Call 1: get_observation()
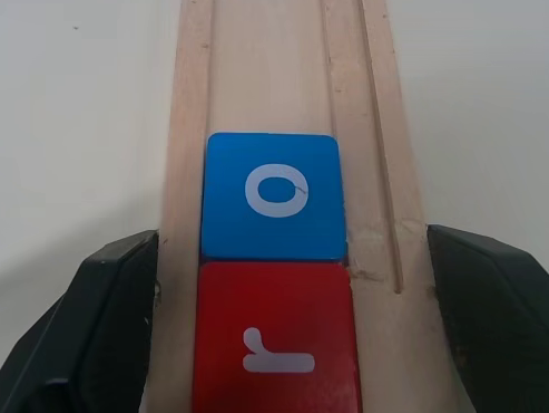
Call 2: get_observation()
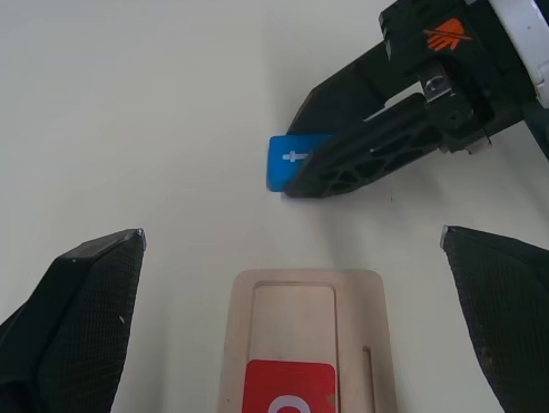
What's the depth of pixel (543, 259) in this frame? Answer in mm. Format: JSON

{"result_mm": 76}

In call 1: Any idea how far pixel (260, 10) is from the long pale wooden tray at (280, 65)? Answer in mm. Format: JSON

{"result_mm": 22}

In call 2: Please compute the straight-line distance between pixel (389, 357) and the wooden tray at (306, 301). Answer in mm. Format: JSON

{"result_mm": 39}

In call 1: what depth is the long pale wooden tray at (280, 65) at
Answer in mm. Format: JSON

{"result_mm": 125}

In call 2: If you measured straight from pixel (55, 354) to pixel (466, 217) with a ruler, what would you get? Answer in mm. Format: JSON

{"result_mm": 184}

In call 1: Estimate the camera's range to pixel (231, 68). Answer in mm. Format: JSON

{"result_mm": 124}

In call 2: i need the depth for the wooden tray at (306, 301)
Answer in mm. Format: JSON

{"result_mm": 184}

